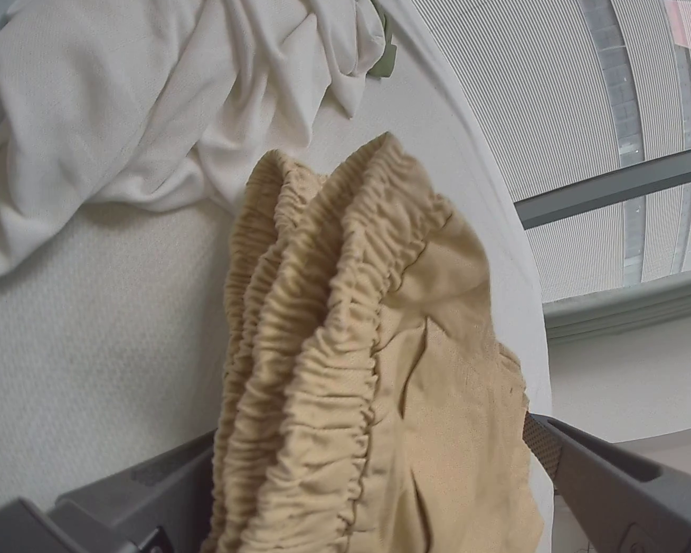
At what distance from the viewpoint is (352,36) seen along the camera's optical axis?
0.140 m

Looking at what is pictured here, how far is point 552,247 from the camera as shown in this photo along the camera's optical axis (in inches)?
47.37

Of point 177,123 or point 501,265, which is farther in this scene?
point 501,265

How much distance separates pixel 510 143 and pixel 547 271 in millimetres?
786

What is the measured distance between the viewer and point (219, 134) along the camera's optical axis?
0.089 m

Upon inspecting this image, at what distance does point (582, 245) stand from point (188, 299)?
1.667 metres

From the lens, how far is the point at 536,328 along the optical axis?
694 mm

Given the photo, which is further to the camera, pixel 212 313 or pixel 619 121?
pixel 619 121

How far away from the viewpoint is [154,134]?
0.070 m

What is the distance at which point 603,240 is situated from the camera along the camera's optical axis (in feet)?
3.407

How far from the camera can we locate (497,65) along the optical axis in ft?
2.602

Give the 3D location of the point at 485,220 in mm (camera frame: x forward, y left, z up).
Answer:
(420, -235, 97)

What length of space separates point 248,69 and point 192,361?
10.3 centimetres

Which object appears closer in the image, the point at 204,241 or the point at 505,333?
the point at 204,241

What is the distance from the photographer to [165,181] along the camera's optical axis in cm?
8.1

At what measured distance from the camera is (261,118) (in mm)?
97

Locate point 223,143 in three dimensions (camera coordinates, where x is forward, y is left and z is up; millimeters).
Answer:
(90, 45, 47)

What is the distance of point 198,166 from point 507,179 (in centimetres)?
141.3

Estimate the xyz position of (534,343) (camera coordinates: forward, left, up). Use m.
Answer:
(0.610, -0.501, -0.179)

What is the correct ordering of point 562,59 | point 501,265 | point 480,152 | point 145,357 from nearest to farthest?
1. point 145,357
2. point 501,265
3. point 480,152
4. point 562,59

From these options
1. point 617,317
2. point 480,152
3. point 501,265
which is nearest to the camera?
point 501,265

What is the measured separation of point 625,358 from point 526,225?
1.224 meters

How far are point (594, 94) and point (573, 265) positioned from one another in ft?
3.025
